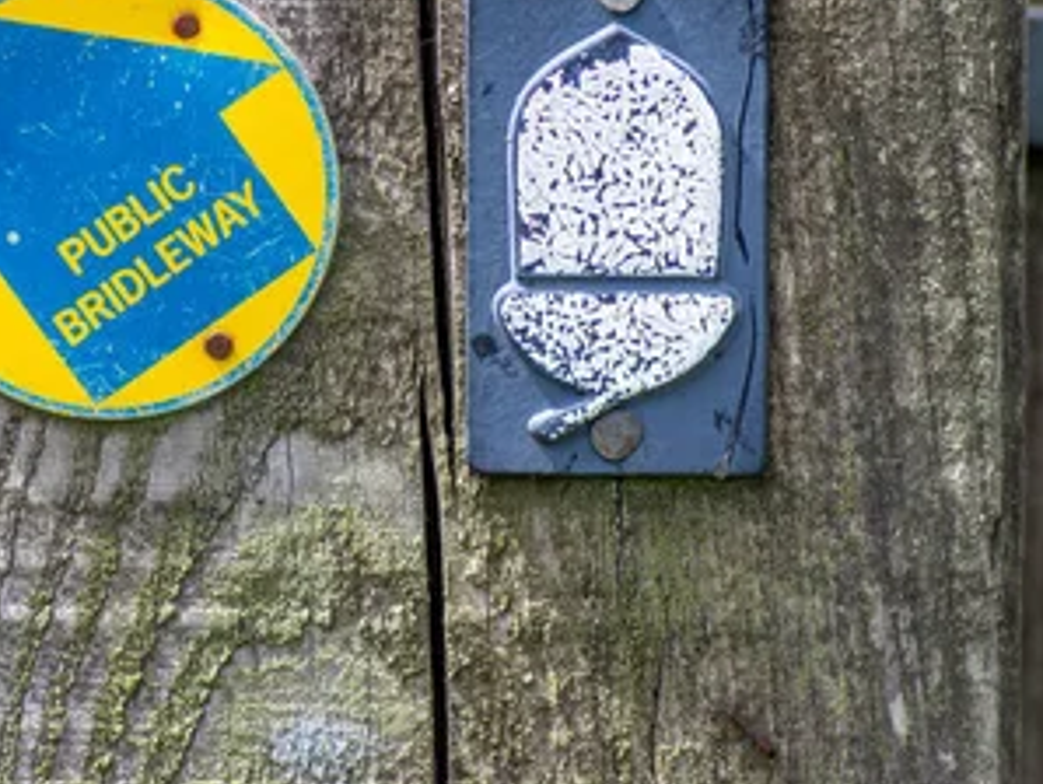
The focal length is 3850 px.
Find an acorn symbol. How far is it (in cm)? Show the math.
Location: (614, 225)
Edges: (603, 414), (621, 29)
Span in the image = sqrt((621 - 603)^2 + (414 - 29)^2) = 385 px
Real span: about 6.5 cm
Depth = focal length * real span / span in the image = 3850 * 6.5 / 385 = 65.0 cm
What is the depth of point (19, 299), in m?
0.649
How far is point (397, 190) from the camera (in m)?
0.650
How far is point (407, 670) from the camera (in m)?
0.658
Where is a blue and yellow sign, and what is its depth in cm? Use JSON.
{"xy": [110, 190], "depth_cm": 64.6}
